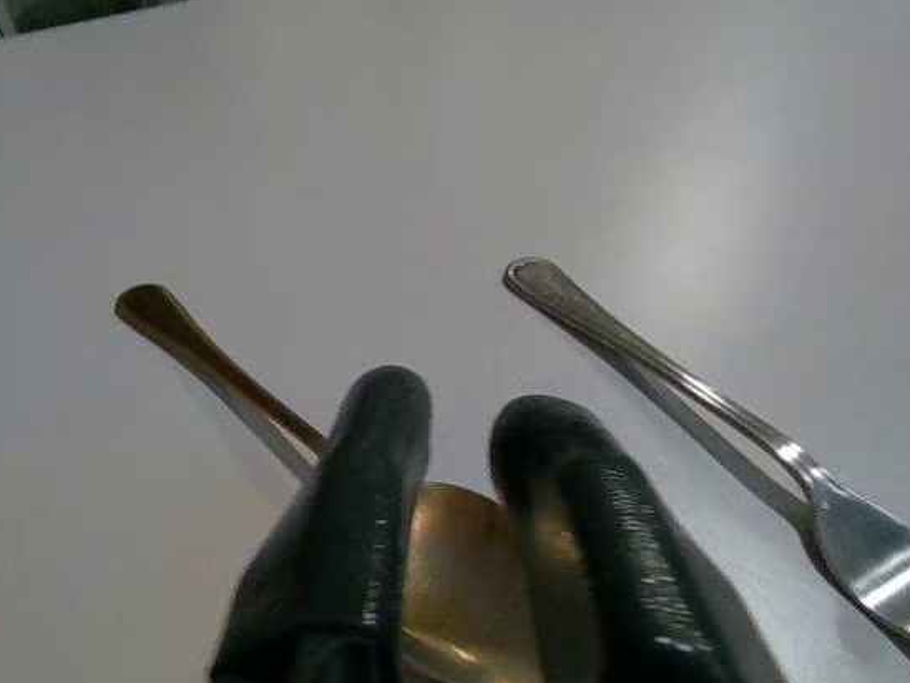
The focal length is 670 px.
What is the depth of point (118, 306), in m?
0.242
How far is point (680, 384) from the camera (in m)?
0.199
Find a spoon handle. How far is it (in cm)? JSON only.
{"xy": [537, 281], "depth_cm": 24.2}
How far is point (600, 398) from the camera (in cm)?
20.1
